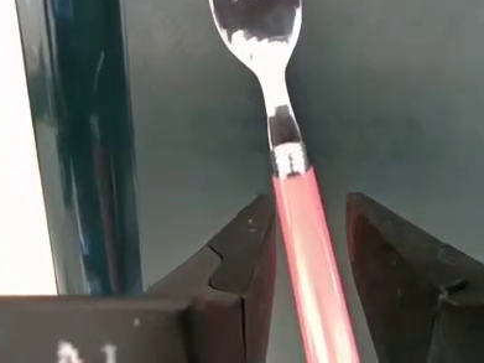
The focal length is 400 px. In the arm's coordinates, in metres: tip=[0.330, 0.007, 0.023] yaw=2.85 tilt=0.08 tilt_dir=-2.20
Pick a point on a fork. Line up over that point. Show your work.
Fork: pixel (286, 159)
Where the gripper would land: (301, 189)
Offset right in the image ≈ -0.005 m
Offset up in the image ≈ 0.009 m
Image right, in the arm's axes = (cos(yaw), sin(yaw)) = (cos(2.85), sin(2.85)) = (-0.958, 0.287)
Image up, in the arm's axes = (-sin(yaw), cos(yaw)) = (-0.287, -0.958)
Move = offset right × image right + offset up × image up = -0.005 × (-0.958, 0.287) + 0.009 × (-0.287, -0.958) = (0.002, -0.010) m
Target = tip + move = (0.330, 0.007) + (0.002, -0.010) = (0.332, -0.003) m
Distance to move = √(0.002² + (-0.010)²) = 0.010 m
Lined up before moving (within 0.02 m)? 0.010 < 0.02, so yes
